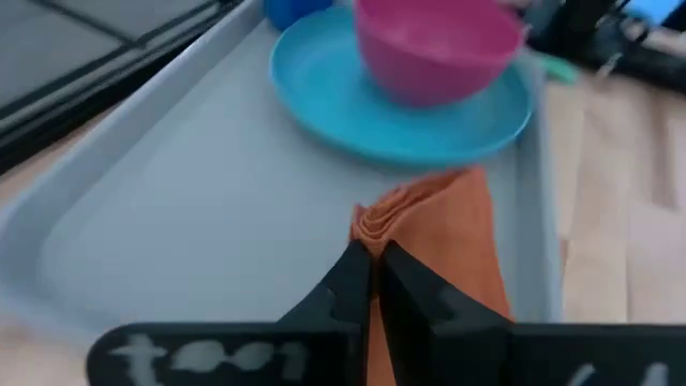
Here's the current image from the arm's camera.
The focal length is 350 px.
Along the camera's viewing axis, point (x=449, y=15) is 33.6 cm out.
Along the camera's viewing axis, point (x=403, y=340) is 7.7 cm out.
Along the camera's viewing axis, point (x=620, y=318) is 24.1 cm out.
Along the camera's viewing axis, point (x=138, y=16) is 42.3 cm out.
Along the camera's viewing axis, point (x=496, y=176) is 31.4 cm out.
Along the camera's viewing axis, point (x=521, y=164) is 32.0 cm out.
